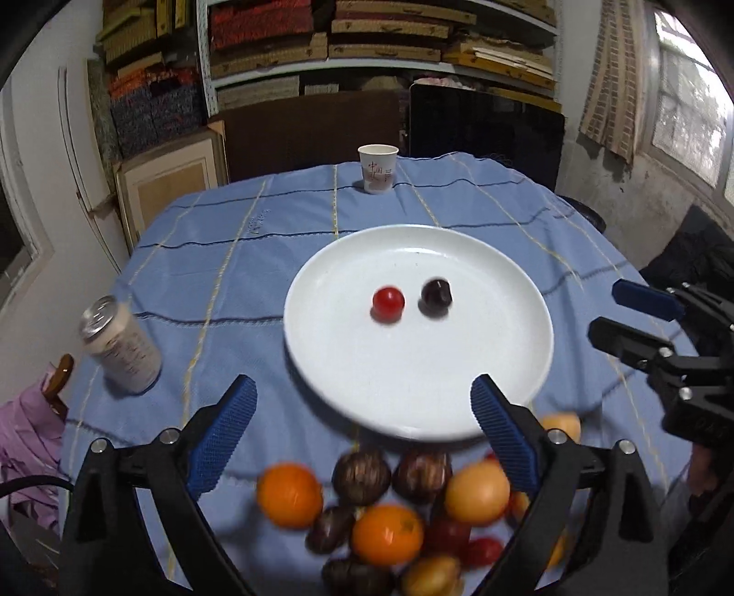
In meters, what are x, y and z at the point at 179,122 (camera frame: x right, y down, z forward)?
(-0.913, -0.894, 0.966)

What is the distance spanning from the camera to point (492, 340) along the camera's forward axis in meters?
0.25

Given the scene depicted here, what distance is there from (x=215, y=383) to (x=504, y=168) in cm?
76.2

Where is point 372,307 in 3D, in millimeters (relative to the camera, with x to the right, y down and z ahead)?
(10, 5, 285)

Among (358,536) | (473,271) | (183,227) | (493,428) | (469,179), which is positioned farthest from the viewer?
(469,179)

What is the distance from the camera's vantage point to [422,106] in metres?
1.03

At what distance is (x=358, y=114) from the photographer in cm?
109.2

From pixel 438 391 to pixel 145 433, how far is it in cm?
27.3

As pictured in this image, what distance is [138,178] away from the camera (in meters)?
0.96

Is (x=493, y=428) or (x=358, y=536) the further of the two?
(x=358, y=536)

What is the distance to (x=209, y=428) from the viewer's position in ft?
0.24

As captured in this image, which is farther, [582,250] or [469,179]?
[469,179]

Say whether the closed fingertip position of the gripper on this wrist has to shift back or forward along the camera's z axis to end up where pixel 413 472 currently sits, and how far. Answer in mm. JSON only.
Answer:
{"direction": "forward", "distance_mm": 32}

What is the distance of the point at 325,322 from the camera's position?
0.883ft

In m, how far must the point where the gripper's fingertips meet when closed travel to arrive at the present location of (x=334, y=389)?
0.08

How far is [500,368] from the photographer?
0.23 meters

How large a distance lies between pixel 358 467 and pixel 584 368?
0.783ft

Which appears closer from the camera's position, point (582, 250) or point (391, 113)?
point (582, 250)

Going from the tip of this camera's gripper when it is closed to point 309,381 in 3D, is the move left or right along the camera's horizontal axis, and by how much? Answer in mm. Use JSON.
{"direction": "left", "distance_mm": 39}

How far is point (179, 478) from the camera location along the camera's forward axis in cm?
5.0

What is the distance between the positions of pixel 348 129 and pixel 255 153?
1.457 feet

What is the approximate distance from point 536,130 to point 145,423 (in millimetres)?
1843

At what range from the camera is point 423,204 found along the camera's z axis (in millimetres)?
470

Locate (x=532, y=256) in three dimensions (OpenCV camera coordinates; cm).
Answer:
(25.2, -6.9, 36.1)

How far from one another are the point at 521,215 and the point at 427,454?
1.510 ft

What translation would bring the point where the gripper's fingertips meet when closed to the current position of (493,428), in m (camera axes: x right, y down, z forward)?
(0.047, 0.011, -0.044)

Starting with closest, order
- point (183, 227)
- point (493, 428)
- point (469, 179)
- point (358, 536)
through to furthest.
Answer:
point (493, 428)
point (358, 536)
point (183, 227)
point (469, 179)
